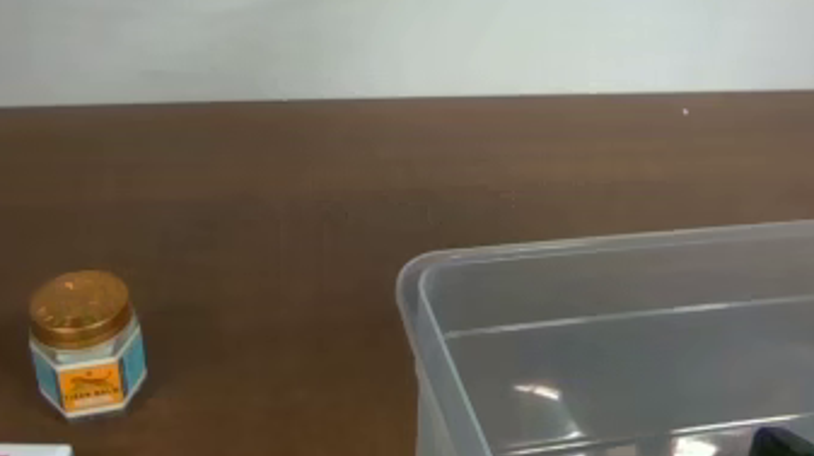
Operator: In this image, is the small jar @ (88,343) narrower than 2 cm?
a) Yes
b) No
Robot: b
